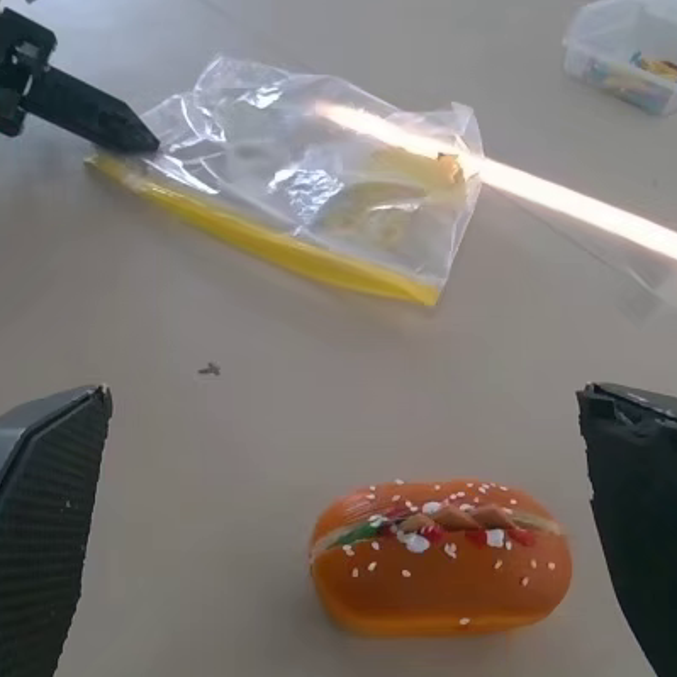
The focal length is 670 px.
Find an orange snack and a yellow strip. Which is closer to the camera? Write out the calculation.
Orange snack: pixel (452, 557), depth ≈ 18.8 cm
Yellow strip: pixel (316, 263), depth ≈ 33.4 cm
Depths: 18.8 < 33.4
Answer: orange snack
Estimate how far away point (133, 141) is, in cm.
38.4
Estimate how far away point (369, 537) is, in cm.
19.3
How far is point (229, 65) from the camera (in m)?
0.49
